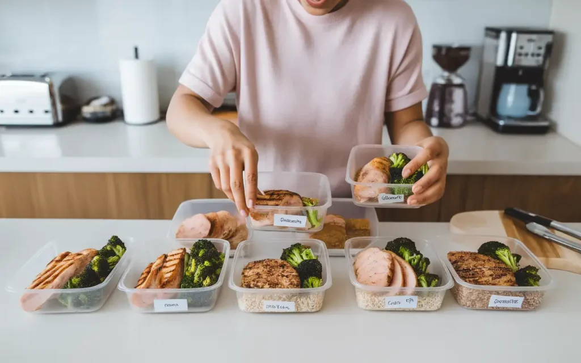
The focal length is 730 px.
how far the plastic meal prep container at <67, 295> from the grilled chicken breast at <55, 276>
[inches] 1.5in.
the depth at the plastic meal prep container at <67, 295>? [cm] 104.9cm.
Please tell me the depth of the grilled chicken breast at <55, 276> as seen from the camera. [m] 1.067m.
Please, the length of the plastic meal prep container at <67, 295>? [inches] 7.1in.
